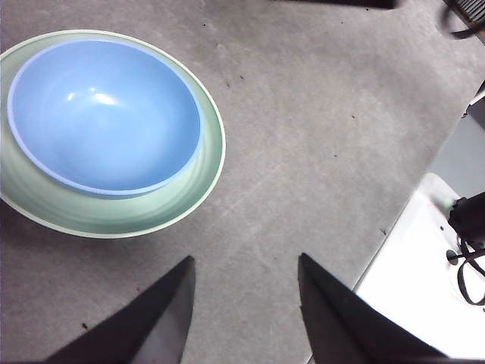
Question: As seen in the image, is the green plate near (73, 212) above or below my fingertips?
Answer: Above.

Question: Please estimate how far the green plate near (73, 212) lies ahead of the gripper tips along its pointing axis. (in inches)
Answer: 4.5

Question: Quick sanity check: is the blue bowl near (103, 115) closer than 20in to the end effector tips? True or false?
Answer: True.

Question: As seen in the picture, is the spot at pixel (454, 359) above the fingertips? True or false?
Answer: False.

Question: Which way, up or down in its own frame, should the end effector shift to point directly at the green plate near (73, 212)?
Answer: down

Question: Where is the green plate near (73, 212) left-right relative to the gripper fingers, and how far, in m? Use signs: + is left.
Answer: 0.123

